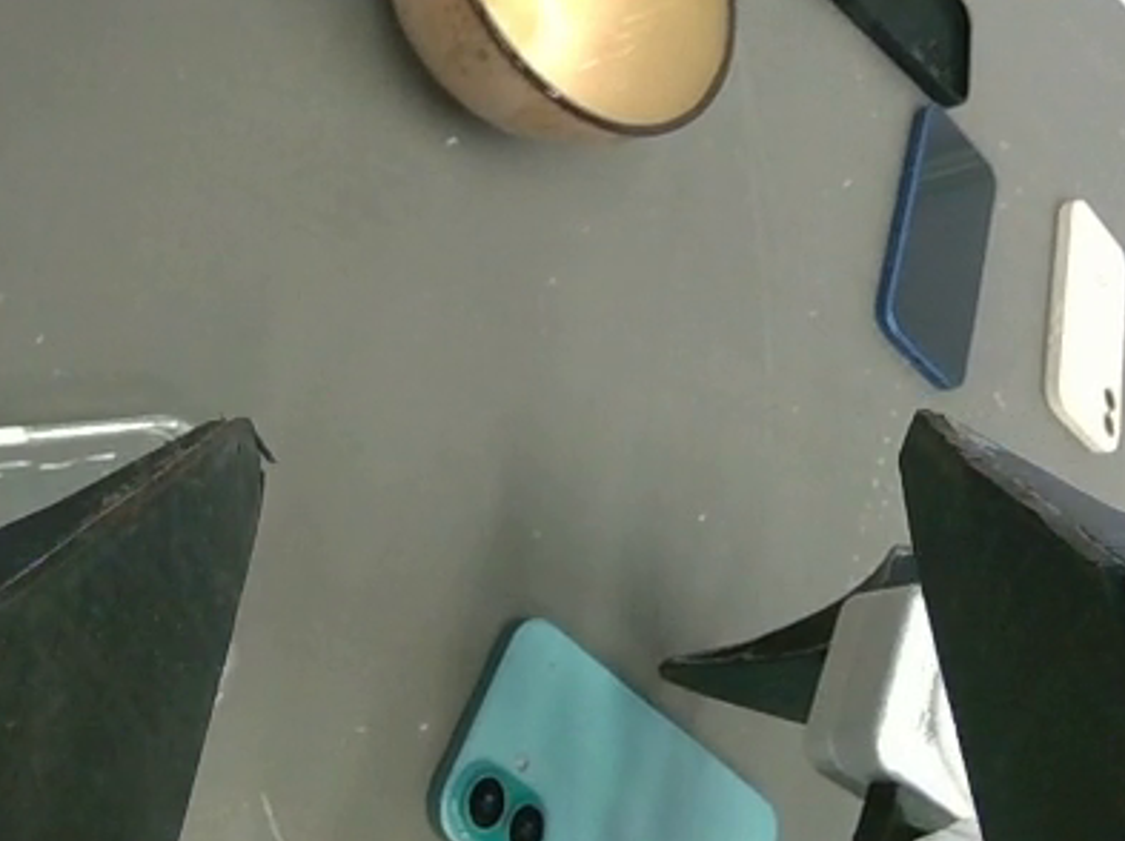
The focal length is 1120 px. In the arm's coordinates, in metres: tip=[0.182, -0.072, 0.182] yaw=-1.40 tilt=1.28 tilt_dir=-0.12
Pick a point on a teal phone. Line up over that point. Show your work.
Teal phone: at (571, 785)
Going straight down, the gripper lands at: (93, 534)
Offset right in the image ≈ 0.156 m
Offset up in the image ≈ -0.068 m
Image right, in the arm's axes = (cos(yaw), sin(yaw)) = (cos(-1.40), sin(-1.40)) = (0.170, -0.985)
Image up, in the arm's axes = (-sin(yaw), cos(yaw)) = (0.985, 0.170)
Move = offset right · image right + offset up · image up = 0.156 · (0.170, -0.985) + (-0.068) · (0.985, 0.170) = (-0.040, -0.165) m
Goal = tip + move = (0.182, -0.072) + (-0.040, -0.165) = (0.142, -0.237) m
Distance to move = √((-0.040)² + (-0.165)²) = 0.170 m
Lined up already (within 0.02 m)? 0.170 ≥ 0.02, so no
